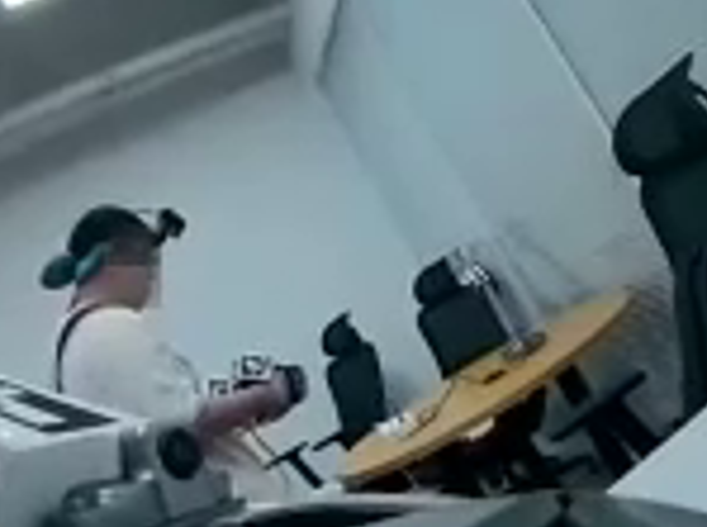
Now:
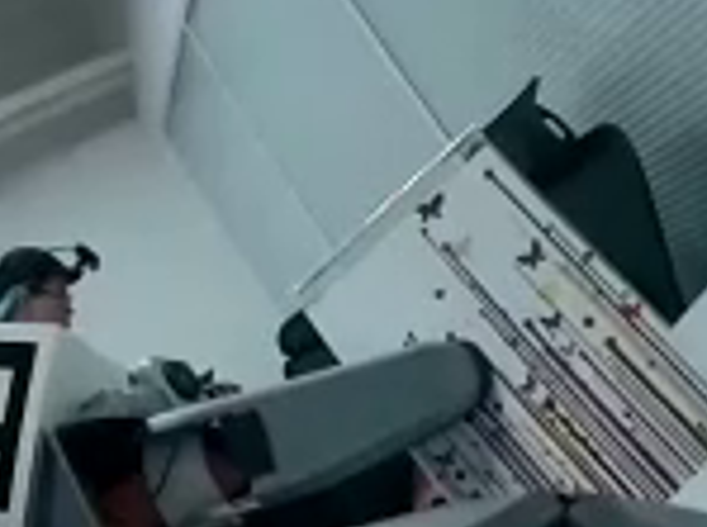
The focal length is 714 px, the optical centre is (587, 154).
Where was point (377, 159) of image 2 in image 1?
[524, 122]
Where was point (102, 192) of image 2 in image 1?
[255, 137]
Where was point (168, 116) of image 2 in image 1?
[322, 69]
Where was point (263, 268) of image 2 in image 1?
[405, 217]
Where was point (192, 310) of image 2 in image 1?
[327, 256]
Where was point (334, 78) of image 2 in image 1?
[485, 39]
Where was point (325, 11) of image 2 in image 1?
out of view
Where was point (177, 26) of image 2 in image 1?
out of view
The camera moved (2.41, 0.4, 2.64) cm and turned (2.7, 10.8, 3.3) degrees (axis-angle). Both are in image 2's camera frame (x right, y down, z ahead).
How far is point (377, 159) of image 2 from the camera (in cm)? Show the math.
Match in image 1: (524, 122)
Lens distortion: small
Without the rotation = (524, 122) rotated by (-2.7, -10.8, -3.3) degrees = (384, 163)
Parallax in x = 384 - 377 = 7 px, too small to triangulate
Estimated depth ≈ 228.8 cm
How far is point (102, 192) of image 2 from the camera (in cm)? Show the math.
Match in image 1: (255, 137)
Lens distortion: too large to triangulate
Estimated depth ≈ 352.3 cm
